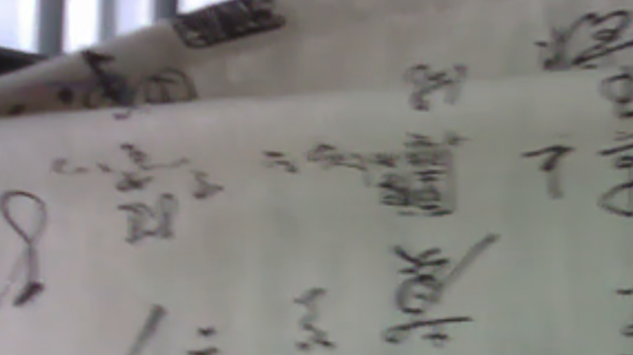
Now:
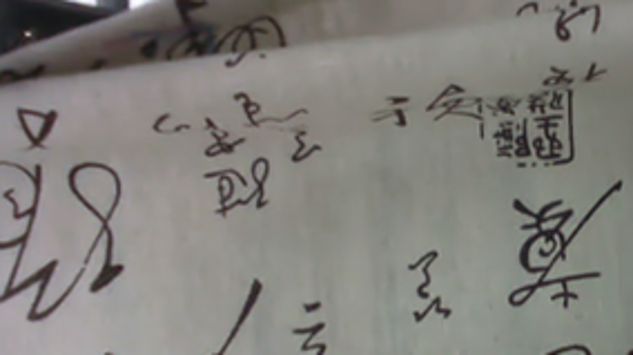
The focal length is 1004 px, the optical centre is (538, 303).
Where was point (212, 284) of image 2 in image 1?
[120, 307]
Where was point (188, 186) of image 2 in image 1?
[103, 216]
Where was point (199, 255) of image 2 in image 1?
[110, 280]
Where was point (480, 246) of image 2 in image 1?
[361, 286]
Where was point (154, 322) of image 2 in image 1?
[67, 338]
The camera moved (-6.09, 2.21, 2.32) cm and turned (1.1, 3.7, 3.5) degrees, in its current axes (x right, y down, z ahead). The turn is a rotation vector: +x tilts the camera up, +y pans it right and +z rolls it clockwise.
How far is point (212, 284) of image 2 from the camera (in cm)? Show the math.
Same point in image 1: (120, 307)
Lens distortion: small
Without the rotation = (120, 307) rotated by (-1.1, -3.7, -3.5) degrees = (43, 355)
Shift in x = 43 - 212 = -169 px
Pixels from centre = 43 - 538 = -495 px
Depth = (focal length × move right - pixels from centre × move ahead) / shift = (1004 × (-6.09) - (-495) × 2.32) / (-169) = (-6114.36 - (-1148.4)) / (-169) = -4965.96 / (-169) = 29.4 cm
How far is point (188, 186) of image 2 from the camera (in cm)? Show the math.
Same point in image 1: (103, 216)
Lens distortion: small
Without the rotation = (103, 216) rotated by (-1.1, -3.7, -3.5) degrees = (20, 262)
Shift in x = 20 - 188 = -168 px
Pixels from centre = 20 - 538 = -518 px
Depth = (focal length × move right - pixels from centre × move ahead) / shift = (1004 × (-6.09) - (-518) × 2.32) / (-168) = (-6114.36 - (-1201.76)) / (-168) = -4912.6 / (-168) = 29.2 cm
